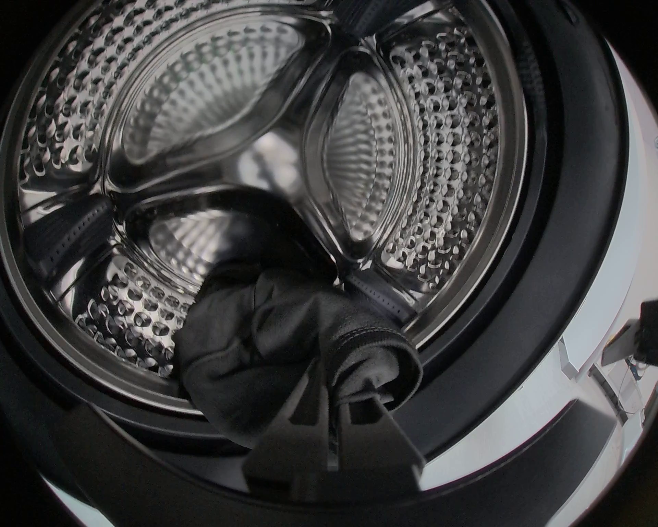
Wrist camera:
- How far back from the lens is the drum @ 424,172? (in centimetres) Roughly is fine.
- Approx. 26cm
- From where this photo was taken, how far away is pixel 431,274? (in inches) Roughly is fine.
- Approx. 10in
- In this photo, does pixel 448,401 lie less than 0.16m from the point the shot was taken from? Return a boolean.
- True
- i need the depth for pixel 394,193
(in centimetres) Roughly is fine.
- Approx. 32cm
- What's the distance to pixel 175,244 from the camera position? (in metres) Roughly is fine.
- Approx. 0.22m
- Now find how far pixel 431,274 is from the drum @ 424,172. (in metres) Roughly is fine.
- Approx. 0.17m
